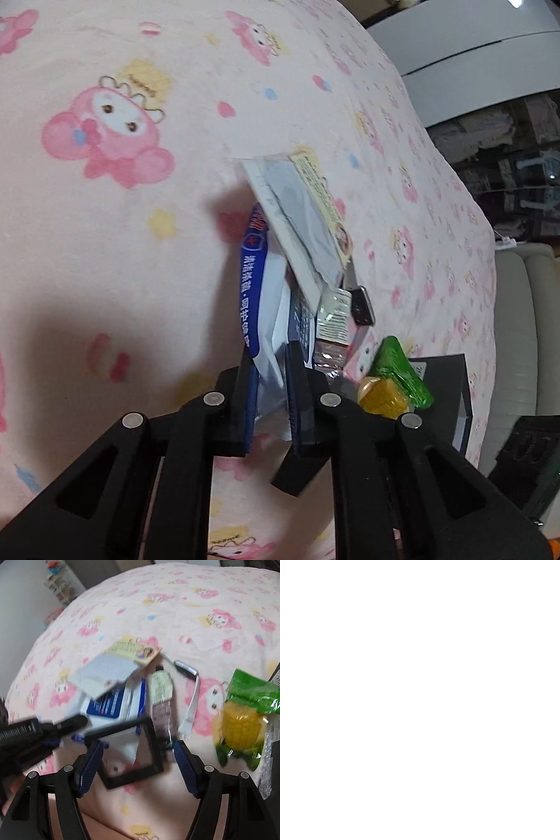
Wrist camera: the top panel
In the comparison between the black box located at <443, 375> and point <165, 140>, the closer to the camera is point <165, 140>.
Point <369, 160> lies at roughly 32.9 cm from the camera.
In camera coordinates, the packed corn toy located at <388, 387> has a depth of 23.4 cm.
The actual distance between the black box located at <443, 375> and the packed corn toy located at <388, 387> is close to 11.4 cm.
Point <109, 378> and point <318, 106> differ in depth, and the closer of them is point <109, 378>.
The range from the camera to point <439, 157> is 87.7 cm.
